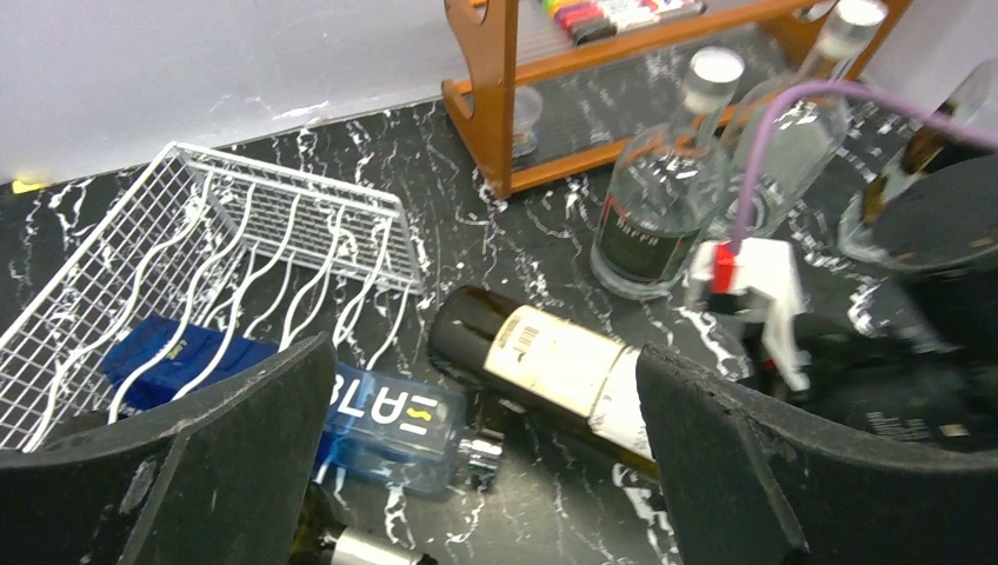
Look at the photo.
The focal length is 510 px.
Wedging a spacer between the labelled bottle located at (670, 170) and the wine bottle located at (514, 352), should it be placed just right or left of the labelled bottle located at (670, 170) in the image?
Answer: Left
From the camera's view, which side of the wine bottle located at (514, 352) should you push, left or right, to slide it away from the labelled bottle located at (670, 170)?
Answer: Right
